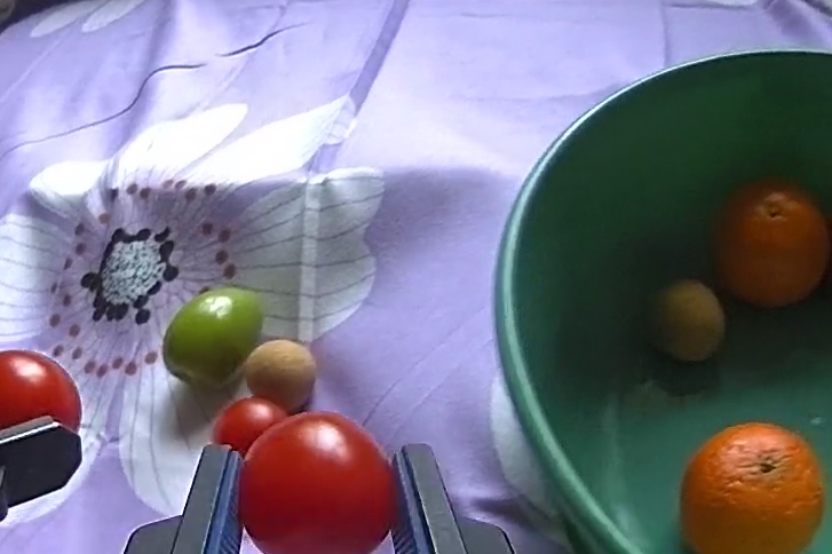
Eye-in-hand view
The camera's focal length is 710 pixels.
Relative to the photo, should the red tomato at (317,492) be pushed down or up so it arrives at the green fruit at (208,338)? up
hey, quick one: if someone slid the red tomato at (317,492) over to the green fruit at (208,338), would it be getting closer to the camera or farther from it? farther
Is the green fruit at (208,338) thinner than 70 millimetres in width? Yes.
